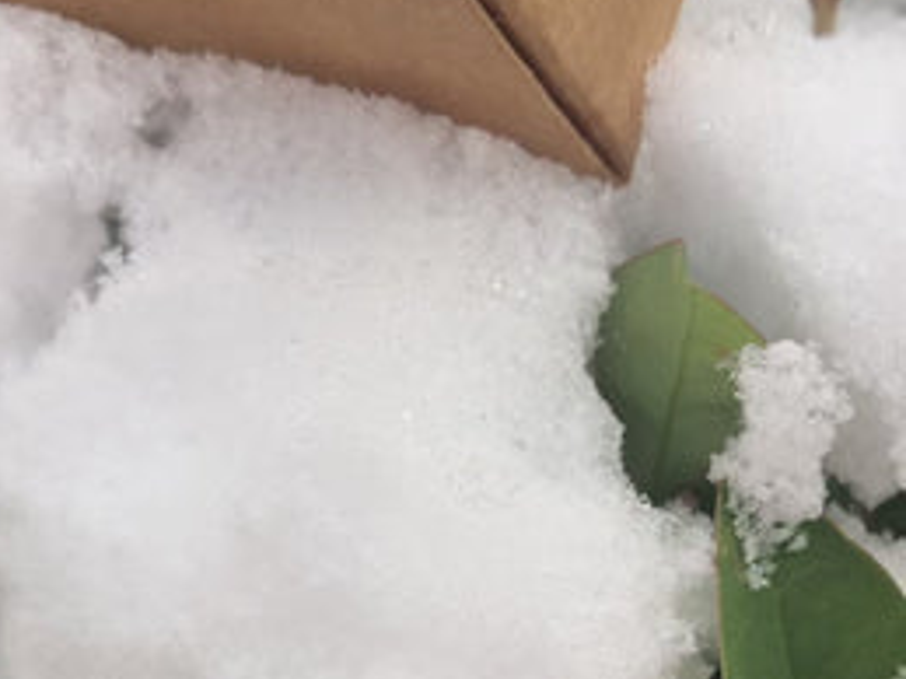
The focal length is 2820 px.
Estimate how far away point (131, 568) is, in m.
0.302
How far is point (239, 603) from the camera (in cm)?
30.0
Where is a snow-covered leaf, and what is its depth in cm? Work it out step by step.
Pixel: (669, 372)
Opposite edges: (666, 246), (673, 495)
Size in the image = √((673 - 666)² + (495 - 246)²) = 249 px
True size ≈ 2.7 cm
Distance = focal length × true size / size in the image = 2820 × 2.7 / 249 = 30.6 cm
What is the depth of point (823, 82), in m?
0.327
